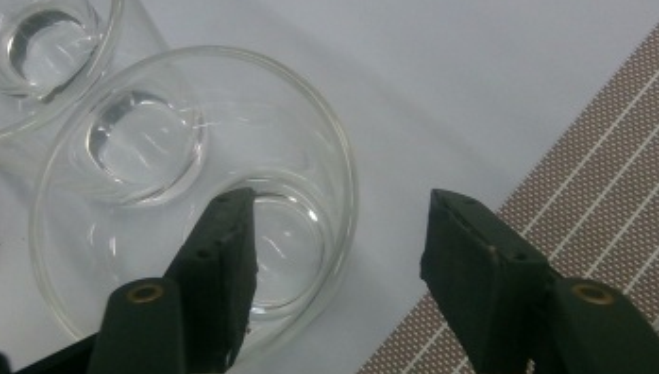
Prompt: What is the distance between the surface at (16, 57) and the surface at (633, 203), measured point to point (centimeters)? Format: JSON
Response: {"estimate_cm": 28.1}

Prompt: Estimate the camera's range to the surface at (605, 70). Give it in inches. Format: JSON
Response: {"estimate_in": 7.1}

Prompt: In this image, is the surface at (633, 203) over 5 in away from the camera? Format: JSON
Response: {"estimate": true}

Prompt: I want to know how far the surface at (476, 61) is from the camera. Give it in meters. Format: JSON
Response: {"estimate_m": 0.186}

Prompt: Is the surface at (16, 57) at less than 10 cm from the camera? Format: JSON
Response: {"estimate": false}

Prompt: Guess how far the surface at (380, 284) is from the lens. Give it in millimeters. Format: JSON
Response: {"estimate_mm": 160}

